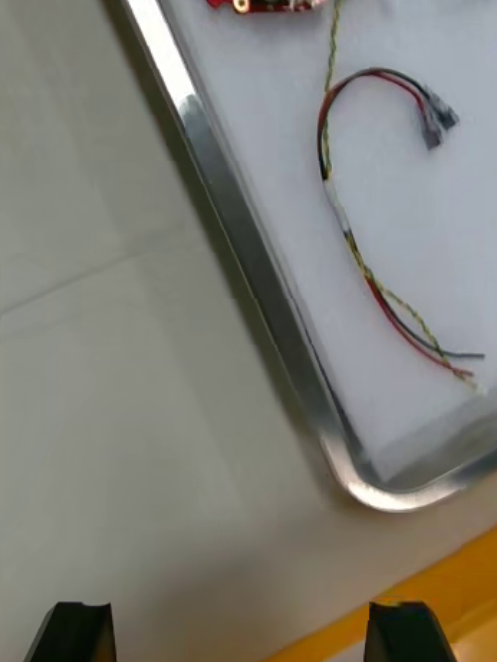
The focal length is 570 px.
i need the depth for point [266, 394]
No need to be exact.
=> about 0.27 metres
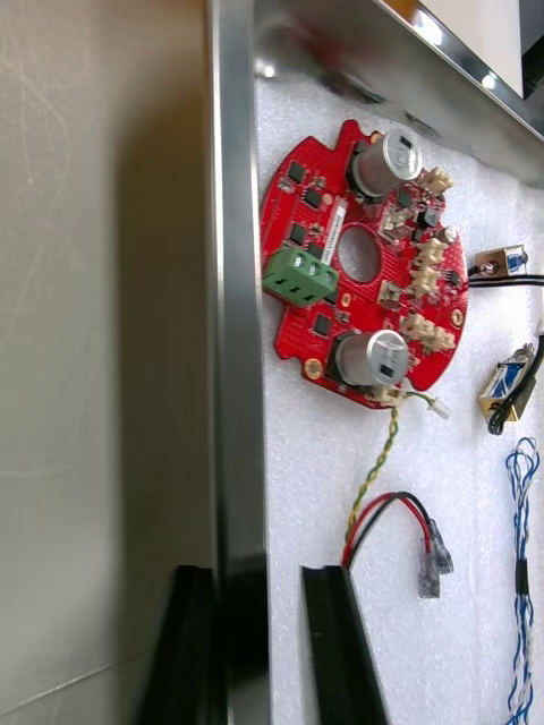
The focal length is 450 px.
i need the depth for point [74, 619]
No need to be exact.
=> about 0.11 metres
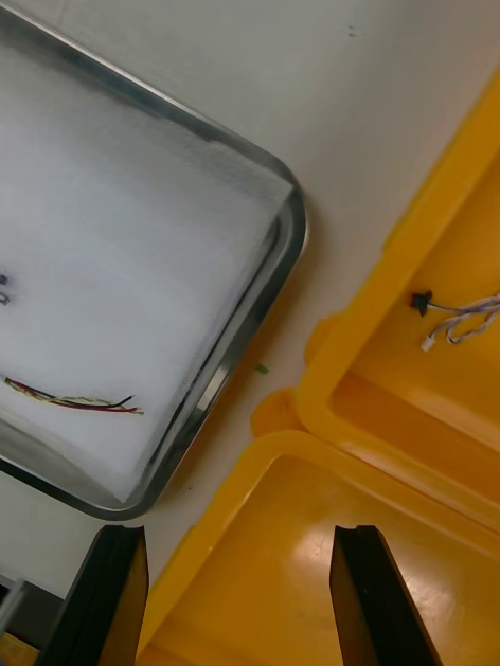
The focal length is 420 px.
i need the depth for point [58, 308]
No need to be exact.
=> about 0.27 metres
